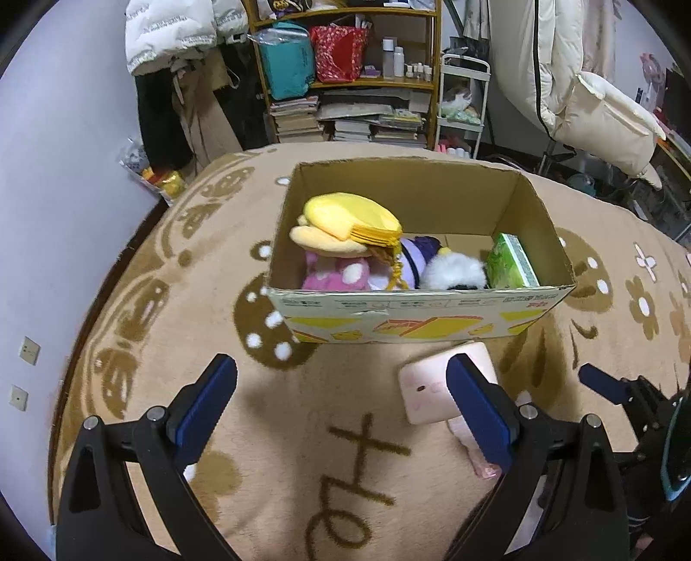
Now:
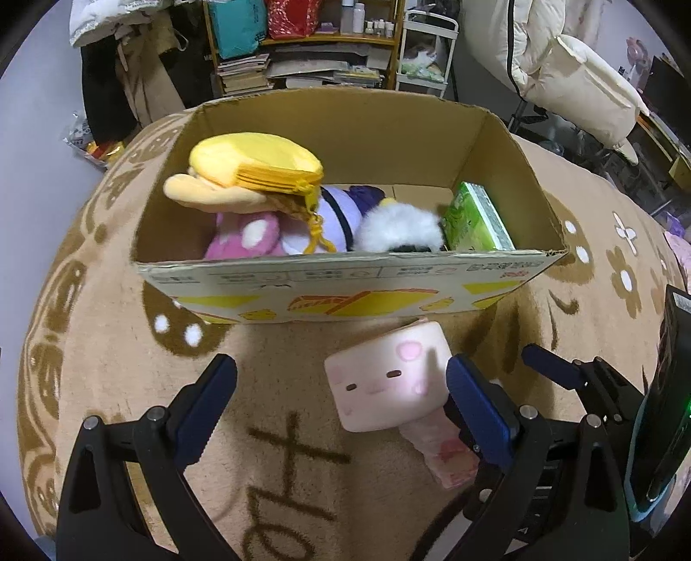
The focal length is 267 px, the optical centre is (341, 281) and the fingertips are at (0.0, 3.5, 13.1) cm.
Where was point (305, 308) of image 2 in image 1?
[386, 330]
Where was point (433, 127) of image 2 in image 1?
[478, 190]
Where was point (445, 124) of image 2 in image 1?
[487, 187]
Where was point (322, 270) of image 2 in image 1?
[412, 301]
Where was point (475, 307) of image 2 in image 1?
[509, 332]
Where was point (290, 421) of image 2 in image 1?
[365, 420]
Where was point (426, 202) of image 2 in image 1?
[472, 249]
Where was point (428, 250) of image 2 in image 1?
[476, 288]
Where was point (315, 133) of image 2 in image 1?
[386, 192]
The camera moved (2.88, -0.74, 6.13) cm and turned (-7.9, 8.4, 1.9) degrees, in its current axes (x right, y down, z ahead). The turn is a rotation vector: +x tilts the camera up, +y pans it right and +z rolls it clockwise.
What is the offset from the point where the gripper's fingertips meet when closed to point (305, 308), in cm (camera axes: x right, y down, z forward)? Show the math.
Same point in image 1: (386, 330)
Lens distortion: small
With the camera's turn undone = (386, 330) rotated by (7.9, -8.4, -1.9) degrees = (347, 291)
Shift in x = 347 − 305 = 42 px
Pixels from centre = 347 − 341 = 6 px
Depth = (focal length × move right − pixels from centre × move ahead) / shift = (267 × 2.88 − 6 × 6.13) / 42 = (768.96 − 36.78) / 42 = 732.18 / 42 = 17.4 cm
Right of the camera = (x − centre x) × depth / focal length = (305 − 341) × 17.4 / 267 = -2.3 cm
Down from the camera = (y − centre y) × depth / focal length = (308 − 281) × 17.4 / 267 = 1.8 cm
Offset = (right, down, depth) − fingertips = (-2.3, 1.8, 17.4) − (0.0, 3.5, 13.1) = (-2.3, -1.7, 4.3) cm
Is that point where the fingertips would close? no
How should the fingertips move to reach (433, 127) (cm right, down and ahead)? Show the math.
Same point in image 1: (478, 190)
Lens distortion: too large to triangulate
Depth ≈ 19.4 cm
Right of the camera ≈ 8.0 cm
Down from the camera ≈ -13.4 cm
Offset = (right, down, depth) − fingertips = (8.0, -13.4, 19.4) − (0.0, 3.5, 13.1) = (8.0, -16.9, 6.3) cm
Is that point where the fingertips would close? no
